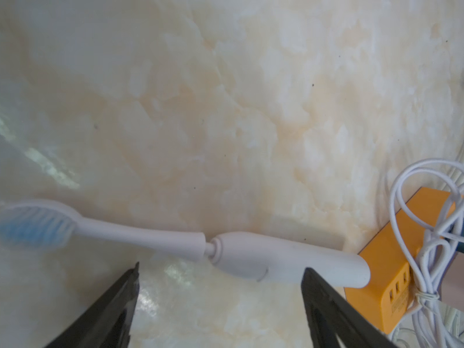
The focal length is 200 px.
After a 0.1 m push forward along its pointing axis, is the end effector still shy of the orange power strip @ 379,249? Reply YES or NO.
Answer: NO
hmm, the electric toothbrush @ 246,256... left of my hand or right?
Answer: right
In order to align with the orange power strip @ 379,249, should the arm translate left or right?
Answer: right
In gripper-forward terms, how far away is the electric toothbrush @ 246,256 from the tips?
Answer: 0.5 in
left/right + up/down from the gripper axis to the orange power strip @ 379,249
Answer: right 5.9 in; down 2.3 in
